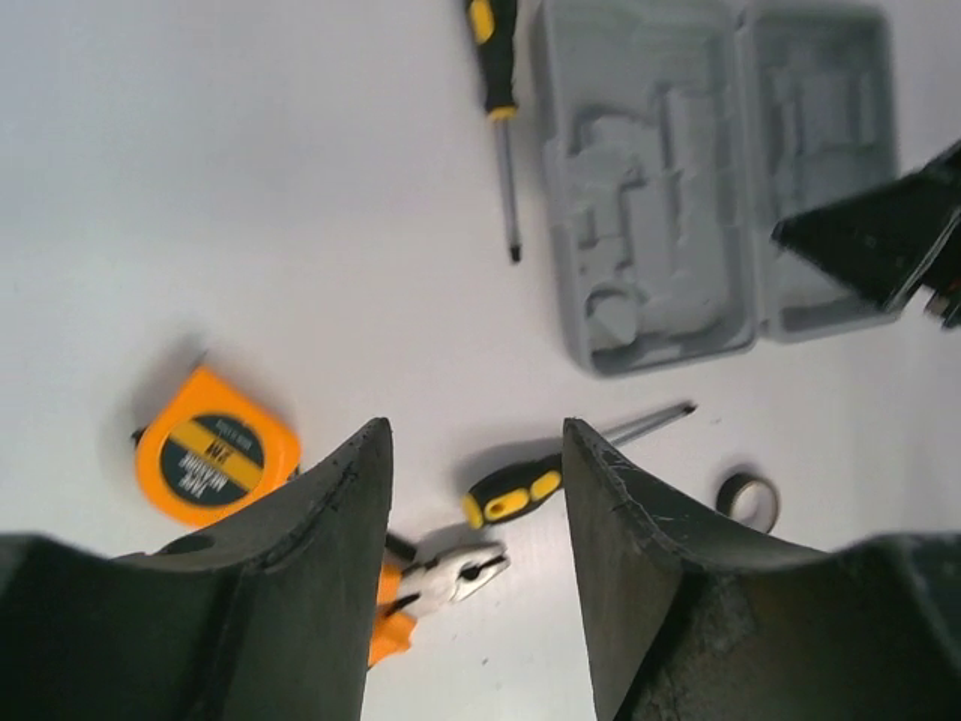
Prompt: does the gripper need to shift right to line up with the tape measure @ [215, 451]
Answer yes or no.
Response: No.

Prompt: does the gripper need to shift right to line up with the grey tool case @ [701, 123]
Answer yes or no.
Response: Yes.

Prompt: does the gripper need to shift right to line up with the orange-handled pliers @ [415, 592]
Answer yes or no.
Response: No.

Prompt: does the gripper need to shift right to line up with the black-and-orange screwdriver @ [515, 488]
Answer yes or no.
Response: Yes.

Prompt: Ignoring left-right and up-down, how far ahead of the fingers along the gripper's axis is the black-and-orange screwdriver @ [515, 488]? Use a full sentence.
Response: In the pointing direction, the distance still to close between the jaws and the black-and-orange screwdriver @ [515, 488] is 0.056 m.

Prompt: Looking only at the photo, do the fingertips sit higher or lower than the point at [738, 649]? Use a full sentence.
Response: In the photo, the fingertips appear higher than the point at [738, 649].

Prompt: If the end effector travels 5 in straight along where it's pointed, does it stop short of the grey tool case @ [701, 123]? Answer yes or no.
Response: Yes.

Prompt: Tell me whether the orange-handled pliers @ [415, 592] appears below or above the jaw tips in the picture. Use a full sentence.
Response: The orange-handled pliers @ [415, 592] appears below the jaw tips in the picture.

